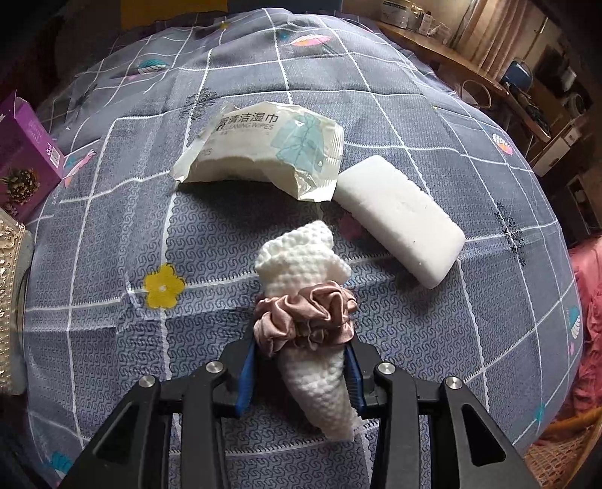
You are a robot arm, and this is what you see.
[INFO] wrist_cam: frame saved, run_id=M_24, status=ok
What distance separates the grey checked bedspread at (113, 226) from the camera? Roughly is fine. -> 14 cm
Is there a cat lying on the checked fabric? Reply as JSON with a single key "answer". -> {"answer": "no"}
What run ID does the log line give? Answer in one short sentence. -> The run ID in the log line is M_24.
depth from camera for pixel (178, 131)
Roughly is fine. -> 18 cm
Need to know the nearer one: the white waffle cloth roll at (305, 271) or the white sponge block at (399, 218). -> the white waffle cloth roll
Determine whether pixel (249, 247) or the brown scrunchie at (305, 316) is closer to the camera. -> the brown scrunchie at (305, 316)
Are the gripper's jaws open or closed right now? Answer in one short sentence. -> The jaws are partly closed, with the bundled white cloth between them.
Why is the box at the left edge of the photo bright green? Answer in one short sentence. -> The box at the left edge is actually purple, not green.
